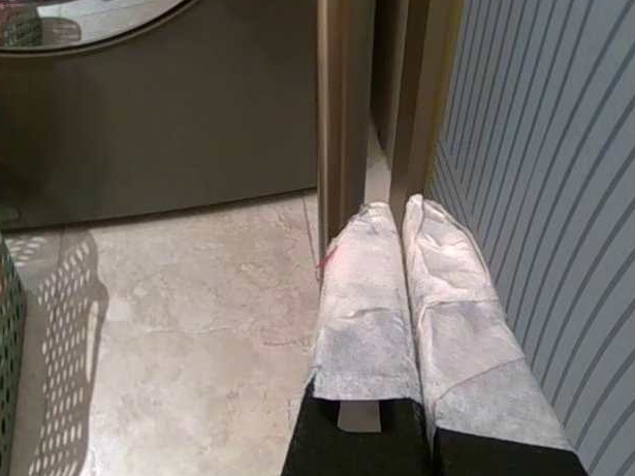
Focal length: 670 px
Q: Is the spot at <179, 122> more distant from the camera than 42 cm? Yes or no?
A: Yes
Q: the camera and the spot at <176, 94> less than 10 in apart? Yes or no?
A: No
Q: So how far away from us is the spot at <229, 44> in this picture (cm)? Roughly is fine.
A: Roughly 74 cm
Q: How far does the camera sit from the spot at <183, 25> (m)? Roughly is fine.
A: Roughly 0.71 m
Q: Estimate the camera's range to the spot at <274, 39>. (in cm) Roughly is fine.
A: Roughly 74 cm
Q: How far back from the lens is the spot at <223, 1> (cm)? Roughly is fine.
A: Roughly 70 cm
